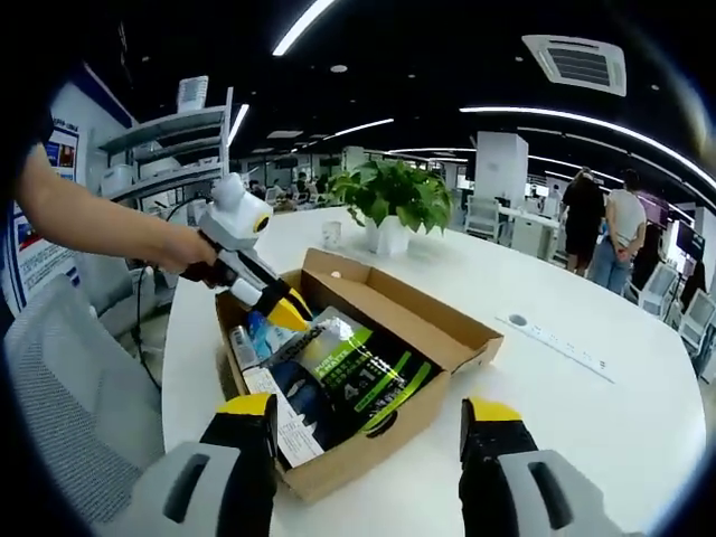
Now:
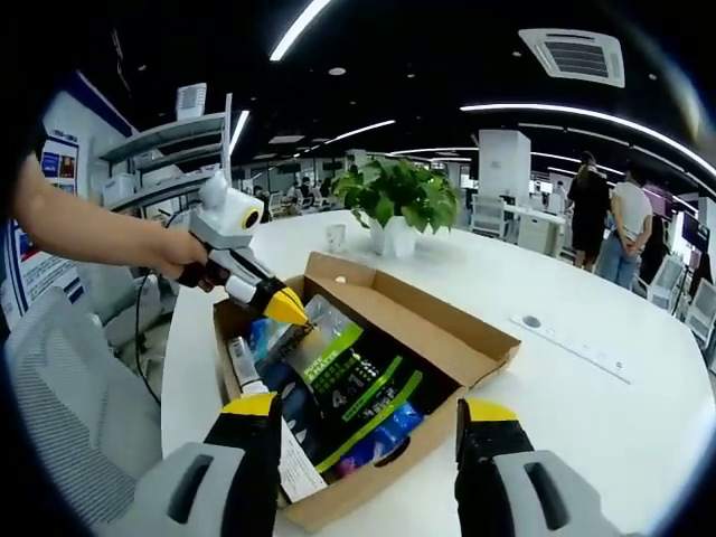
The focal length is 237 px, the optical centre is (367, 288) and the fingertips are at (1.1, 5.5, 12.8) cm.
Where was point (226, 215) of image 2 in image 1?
[240, 218]
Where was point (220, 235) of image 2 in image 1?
[234, 238]
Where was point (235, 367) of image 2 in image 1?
[236, 354]
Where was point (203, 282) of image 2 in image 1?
[207, 278]
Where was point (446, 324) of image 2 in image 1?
[431, 317]
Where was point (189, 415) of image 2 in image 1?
[190, 404]
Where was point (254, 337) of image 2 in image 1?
[253, 327]
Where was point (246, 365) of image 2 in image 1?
[247, 352]
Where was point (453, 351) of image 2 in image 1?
[436, 340]
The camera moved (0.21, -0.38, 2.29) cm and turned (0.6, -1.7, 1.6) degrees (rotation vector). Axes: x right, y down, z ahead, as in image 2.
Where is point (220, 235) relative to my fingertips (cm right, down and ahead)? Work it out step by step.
Same point in image 1: (234, 238)
Lens distortion: too large to triangulate
Depth by eye ≈ 21.3 cm
Right of the camera ≈ -15.7 cm
Down from the camera ≈ -5.7 cm
From the fingertips = (right, down, depth) − fingertips = (-15.7, -5.7, 21.3) − (1.1, 5.5, 12.8) = (-16.8, -11.2, 8.5) cm
Is that point where the fingertips would close? no
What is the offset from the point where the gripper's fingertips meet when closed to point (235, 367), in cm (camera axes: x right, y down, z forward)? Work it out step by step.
Same point in image 1: (236, 354)
Lens distortion: too large to triangulate
Depth by eye ≈ 24.1 cm
Right of the camera ≈ -15.9 cm
Down from the camera ≈ 9.5 cm
From the fingertips = (right, down, depth) − fingertips = (-15.9, 9.5, 24.1) − (1.1, 5.5, 12.8) = (-17.0, 4.0, 11.3) cm
Is that point where the fingertips would close? no
